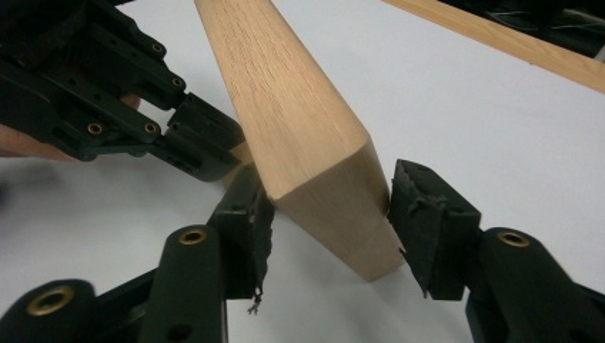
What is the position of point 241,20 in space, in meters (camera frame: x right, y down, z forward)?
(-0.023, -0.057, 0.117)

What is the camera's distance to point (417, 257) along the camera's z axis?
0.261 feet

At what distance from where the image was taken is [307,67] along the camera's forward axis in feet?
0.306

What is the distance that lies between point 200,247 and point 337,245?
0.195 ft

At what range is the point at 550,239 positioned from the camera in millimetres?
186

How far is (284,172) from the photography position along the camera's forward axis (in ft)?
0.253

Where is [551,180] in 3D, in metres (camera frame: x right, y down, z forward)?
(0.173, 0.007, 0.214)

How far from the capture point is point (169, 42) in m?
0.336

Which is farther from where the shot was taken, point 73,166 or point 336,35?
point 336,35

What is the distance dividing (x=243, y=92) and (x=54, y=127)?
0.086m

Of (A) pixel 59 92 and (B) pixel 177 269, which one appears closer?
(B) pixel 177 269

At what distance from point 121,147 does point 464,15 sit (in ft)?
1.460

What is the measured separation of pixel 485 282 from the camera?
0.214ft

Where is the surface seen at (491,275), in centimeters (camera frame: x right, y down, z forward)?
(3.8, 2.1, 6.1)

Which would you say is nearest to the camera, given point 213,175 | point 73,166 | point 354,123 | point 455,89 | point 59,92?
point 354,123

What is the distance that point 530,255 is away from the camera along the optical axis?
62mm

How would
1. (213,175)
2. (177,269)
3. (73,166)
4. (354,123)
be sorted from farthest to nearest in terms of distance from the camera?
(73,166) > (213,175) > (354,123) > (177,269)

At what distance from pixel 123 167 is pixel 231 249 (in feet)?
0.629

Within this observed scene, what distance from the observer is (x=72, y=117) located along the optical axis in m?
0.125

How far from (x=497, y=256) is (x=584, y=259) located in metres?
0.174

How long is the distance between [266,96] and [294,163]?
0.027 meters

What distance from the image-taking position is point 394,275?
174 millimetres

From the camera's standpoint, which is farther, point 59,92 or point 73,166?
point 73,166
